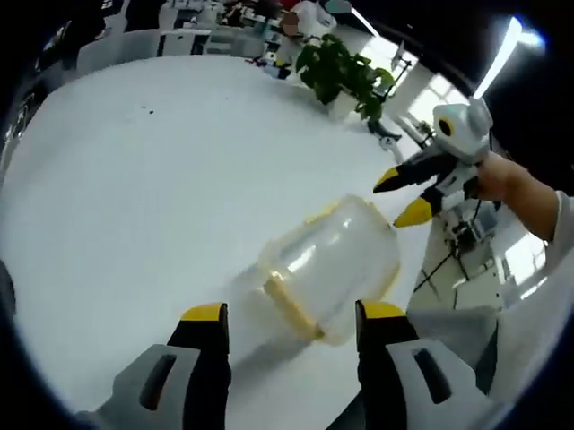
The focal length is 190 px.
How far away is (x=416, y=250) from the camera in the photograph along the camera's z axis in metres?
0.38

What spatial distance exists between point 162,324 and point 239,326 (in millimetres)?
80

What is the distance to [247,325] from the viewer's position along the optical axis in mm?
168

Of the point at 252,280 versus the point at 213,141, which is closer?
the point at 252,280

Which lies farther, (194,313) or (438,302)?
(438,302)

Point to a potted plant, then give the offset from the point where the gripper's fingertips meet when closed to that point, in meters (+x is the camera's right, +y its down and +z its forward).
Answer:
(344, 72), offset (0.166, -0.488, 0.319)

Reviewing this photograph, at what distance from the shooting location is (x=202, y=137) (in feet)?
0.94

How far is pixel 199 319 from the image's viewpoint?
8.0 cm

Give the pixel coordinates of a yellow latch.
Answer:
[291, 305]

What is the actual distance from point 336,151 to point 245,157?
256mm

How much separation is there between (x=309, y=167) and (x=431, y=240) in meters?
2.68

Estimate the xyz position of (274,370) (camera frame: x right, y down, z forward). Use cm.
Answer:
(-1.7, 16.2, 14.9)

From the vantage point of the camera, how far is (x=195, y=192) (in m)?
0.23

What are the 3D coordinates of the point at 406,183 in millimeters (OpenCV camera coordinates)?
(164, -46, 234)

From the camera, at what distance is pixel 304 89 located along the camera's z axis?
72.8 cm

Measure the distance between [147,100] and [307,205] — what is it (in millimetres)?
438

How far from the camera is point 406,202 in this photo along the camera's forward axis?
1.609ft

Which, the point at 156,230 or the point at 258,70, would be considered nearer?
the point at 156,230

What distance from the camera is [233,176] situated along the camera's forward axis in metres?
0.27
